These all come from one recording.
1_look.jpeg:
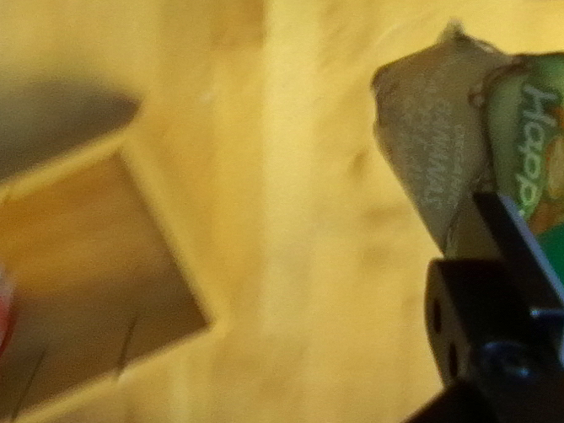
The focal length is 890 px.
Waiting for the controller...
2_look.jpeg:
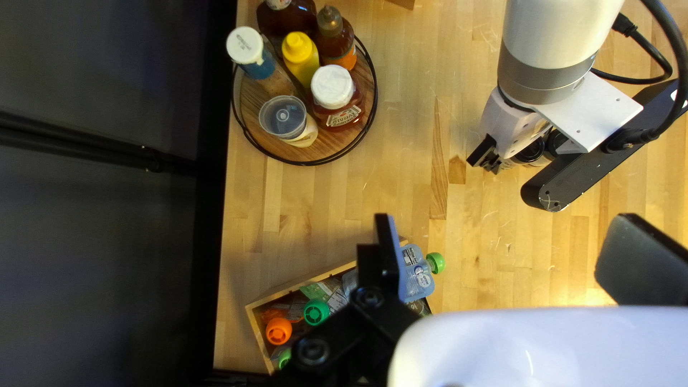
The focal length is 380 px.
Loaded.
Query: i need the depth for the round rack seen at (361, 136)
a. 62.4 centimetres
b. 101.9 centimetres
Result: a
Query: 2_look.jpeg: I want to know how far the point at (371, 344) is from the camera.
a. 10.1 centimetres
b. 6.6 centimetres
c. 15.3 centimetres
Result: a
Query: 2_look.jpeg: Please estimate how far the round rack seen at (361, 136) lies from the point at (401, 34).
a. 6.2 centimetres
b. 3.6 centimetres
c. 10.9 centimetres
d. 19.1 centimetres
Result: d
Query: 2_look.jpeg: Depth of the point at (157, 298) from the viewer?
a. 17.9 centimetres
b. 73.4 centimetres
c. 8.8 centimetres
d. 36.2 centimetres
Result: b
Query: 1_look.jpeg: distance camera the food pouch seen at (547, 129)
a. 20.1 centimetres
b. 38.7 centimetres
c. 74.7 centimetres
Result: a
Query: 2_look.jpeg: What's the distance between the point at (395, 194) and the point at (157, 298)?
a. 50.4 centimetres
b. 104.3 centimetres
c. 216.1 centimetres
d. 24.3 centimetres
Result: a
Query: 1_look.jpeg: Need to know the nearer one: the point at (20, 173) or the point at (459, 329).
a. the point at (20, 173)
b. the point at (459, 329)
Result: b
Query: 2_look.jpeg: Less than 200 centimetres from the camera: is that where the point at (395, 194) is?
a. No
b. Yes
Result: b
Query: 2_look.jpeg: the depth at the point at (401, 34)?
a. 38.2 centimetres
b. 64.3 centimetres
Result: b
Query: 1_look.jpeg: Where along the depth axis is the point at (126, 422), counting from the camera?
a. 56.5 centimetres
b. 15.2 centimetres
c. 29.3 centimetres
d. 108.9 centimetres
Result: a
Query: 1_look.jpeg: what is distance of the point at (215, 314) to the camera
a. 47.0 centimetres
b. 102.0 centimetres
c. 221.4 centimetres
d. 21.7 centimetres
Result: a
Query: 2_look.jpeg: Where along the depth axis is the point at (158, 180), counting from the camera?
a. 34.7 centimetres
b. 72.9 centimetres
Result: b
